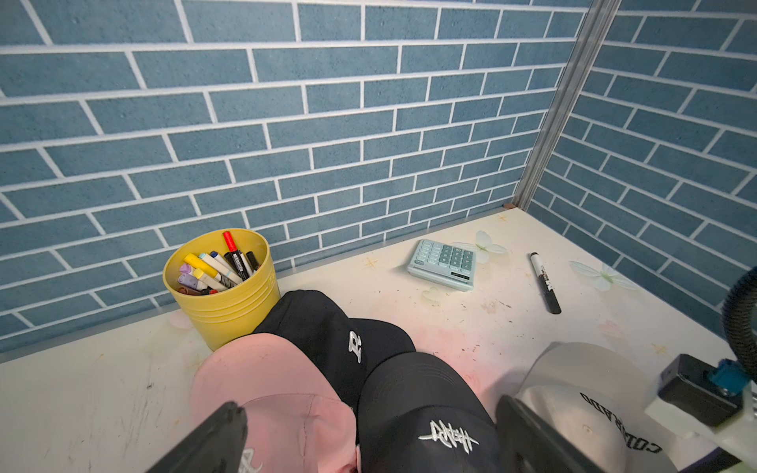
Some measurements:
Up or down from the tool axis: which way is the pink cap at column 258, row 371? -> Shift down.
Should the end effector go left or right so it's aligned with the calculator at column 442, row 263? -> That's right.
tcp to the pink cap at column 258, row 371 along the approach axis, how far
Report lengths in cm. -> 13.3cm.
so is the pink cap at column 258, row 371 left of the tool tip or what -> yes
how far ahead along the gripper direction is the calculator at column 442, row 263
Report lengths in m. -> 0.389m or so.
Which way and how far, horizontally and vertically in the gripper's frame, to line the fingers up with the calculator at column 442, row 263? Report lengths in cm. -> Move 14.2cm to the right and 16.1cm down.
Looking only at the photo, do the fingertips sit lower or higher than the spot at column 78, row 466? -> In the photo, the fingertips appear higher than the spot at column 78, row 466.
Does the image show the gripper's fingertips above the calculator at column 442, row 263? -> No.
